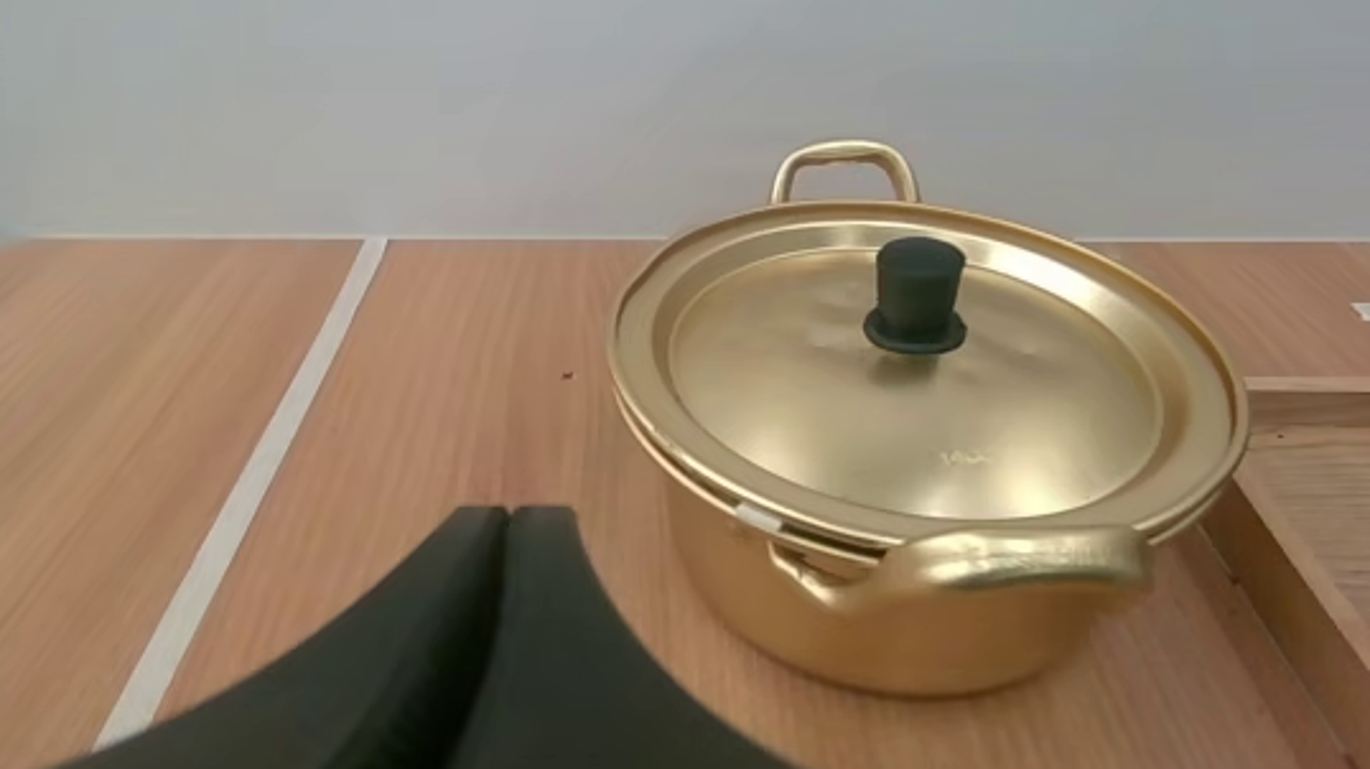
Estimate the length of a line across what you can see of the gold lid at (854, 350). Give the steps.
Physical size ≈ 16.7 cm
Endpoints: (660, 252), (1187, 519)
Size in pixels = √((1187 − 660)² + (519 − 252)²) = 591 px
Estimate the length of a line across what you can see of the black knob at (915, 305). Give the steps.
Physical size ≈ 3.2 cm
Endpoints: (915, 238), (915, 352)
Size in pixels = 352 − 238 = 114 px
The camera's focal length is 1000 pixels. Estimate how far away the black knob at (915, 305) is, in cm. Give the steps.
Distance = focal length × physical size ÷ size in pixels = 1000 × 3.2 ÷ 114 = 28.1 cm
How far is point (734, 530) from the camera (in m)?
0.240
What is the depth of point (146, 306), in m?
0.448
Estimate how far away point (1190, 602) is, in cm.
29.1
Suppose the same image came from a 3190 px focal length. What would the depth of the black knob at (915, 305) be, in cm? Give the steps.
Distance = focal length × physical size ÷ size in pixels = 3190 × 3.2 ÷ 114 = 89.5 cm
